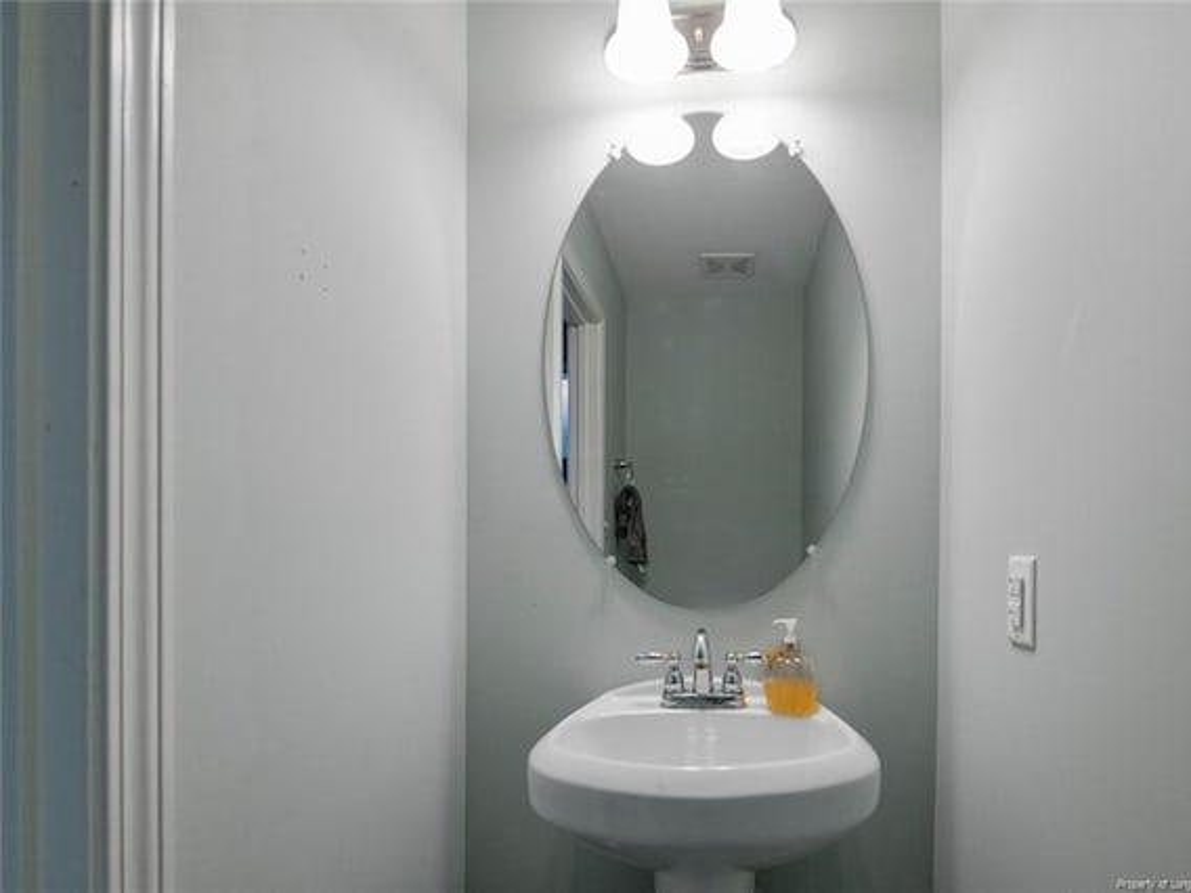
<question>Which is farther away in this picture, the light switch plate near (1020, 600) or the oval mirror near (707, 369)? Use a full sentence.</question>
<answer>Between the light switch plate near (1020, 600) and the oval mirror near (707, 369), the object deeper in the scene is the oval mirror.</answer>
<question>What is the distance between the camera and the chrome faucet near (701, 678)? Roughly is fine. Use a full sentence.</question>
<answer>From where the picture was taken, the chrome faucet near (701, 678) is about 1.6m away.</answer>
<question>which one closer to camera, the soap dispenser near (789, 676) or the surface at (252, 470)? Use a full sentence.</question>
<answer>Measured from the camera, the closer of the soap dispenser near (789, 676) and the surface at (252, 470) is the surface at (252, 470).</answer>
<question>What's the distance between the surface at (279, 751) and the light switch plate near (1020, 600)? Roughly is fine. Use a full sentence.</question>
<answer>The Euclidean distance from the surface at (279, 751) to the light switch plate near (1020, 600) measures 0.9m.</answer>
<question>For the log: distance between the soap dispenser near (789, 676) and the oval mirror near (707, 369)? Roughly is fine. Use a full sentence.</question>
<answer>In the real scene, the soap dispenser near (789, 676) and the oval mirror near (707, 369) are separated by 0.5m, point to point.</answer>
